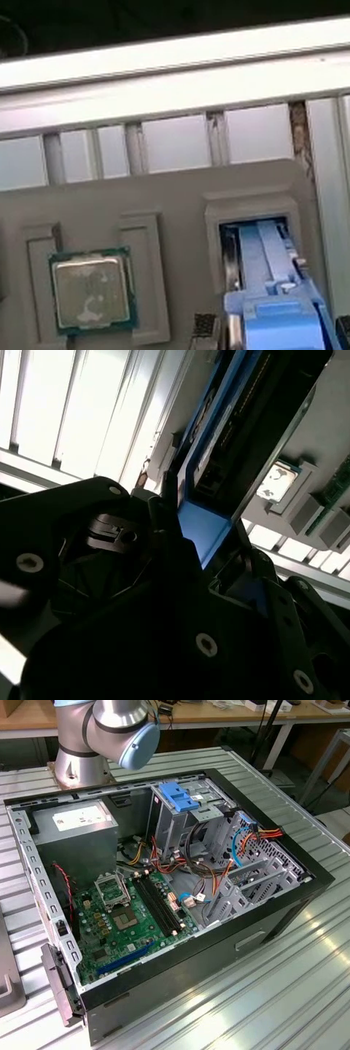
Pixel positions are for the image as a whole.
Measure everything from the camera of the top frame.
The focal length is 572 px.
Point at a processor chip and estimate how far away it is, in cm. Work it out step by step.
Pixel: (88, 288)
Edges: (88, 253), (97, 330)
Apparent span = sqrt((97 - 88)^2 + (330 - 253)^2) = 78 px
True span: about 3.5 cm
Distance from the camera = focal length * true span / apparent span = 572 * 3.5 / 78 = 25.7 cm
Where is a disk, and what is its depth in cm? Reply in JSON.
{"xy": [271, 262], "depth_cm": 18.5}
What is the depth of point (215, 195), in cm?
26.7
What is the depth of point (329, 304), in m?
0.278
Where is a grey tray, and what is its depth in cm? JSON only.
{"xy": [173, 199], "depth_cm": 26.7}
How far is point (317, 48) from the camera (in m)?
0.276
